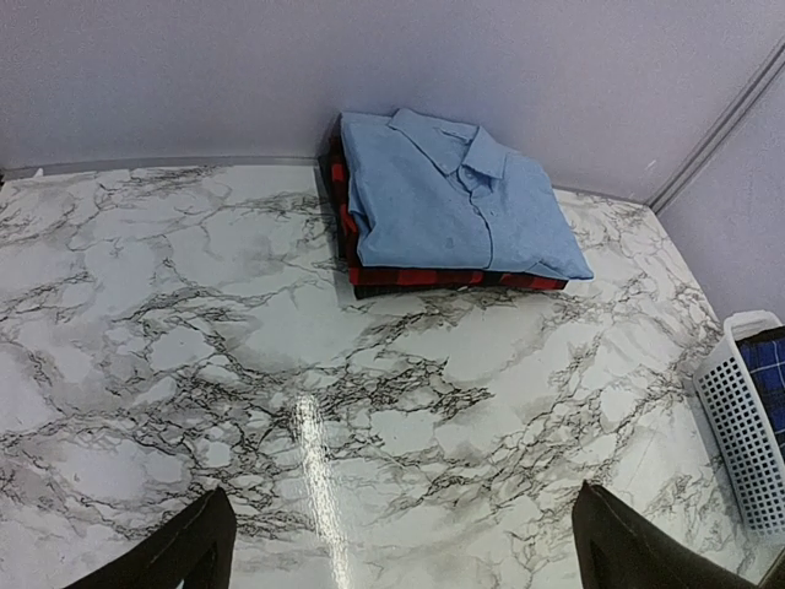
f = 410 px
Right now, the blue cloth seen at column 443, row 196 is fourteen inches from the gripper tips.
